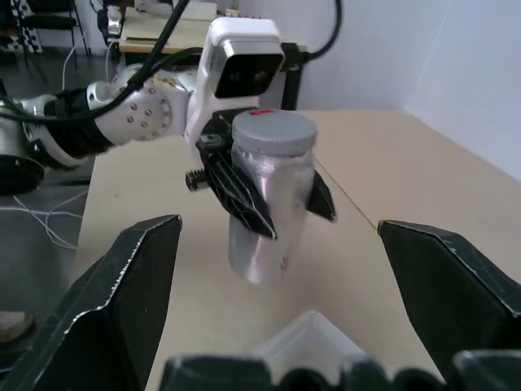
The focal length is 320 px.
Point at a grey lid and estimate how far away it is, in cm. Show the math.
Location: (269, 132)
Edges: (233, 132), (316, 132)
Size in the image = 316 − 233 = 83 px
True size ≈ 5.0 cm
Distance = focal length × true size / size in the image = 320 × 5.0 / 83 = 19.3 cm
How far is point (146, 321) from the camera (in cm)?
7.1
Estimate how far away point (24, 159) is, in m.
0.284
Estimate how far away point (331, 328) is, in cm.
28.3
